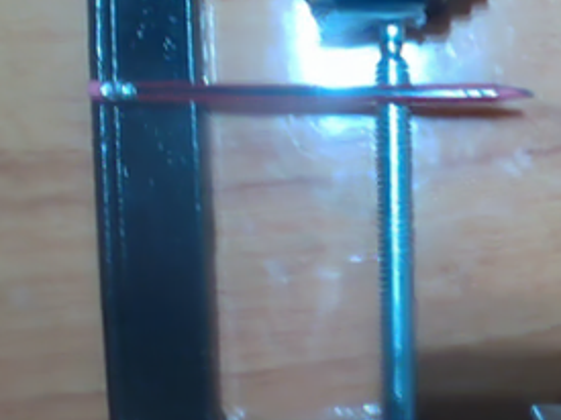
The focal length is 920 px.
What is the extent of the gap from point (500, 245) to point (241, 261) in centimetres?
11.3

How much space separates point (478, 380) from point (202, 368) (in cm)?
11.8

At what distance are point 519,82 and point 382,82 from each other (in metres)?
0.063

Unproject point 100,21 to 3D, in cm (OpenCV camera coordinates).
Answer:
(-7.3, -7.8, 39.8)

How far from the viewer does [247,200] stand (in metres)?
0.404

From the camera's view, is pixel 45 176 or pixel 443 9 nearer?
pixel 443 9

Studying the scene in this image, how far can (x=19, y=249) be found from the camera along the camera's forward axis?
416mm

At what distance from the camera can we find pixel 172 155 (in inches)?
15.63

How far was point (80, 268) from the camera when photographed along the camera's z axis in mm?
413

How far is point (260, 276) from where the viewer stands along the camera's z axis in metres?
0.405

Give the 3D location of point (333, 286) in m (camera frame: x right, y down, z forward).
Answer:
(0.023, 0.033, 0.401)

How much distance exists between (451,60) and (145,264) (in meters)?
0.157

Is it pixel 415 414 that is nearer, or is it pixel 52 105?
pixel 415 414

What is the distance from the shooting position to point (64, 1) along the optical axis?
41.2cm

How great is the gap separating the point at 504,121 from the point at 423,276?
0.250 ft

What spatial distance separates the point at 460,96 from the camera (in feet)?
1.226

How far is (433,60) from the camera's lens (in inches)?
15.50

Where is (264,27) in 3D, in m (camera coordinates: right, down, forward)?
(-0.007, -0.079, 0.402)

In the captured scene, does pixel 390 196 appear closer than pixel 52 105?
Yes

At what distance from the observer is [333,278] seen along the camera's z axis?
40.1 centimetres

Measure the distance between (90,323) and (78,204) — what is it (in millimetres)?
51
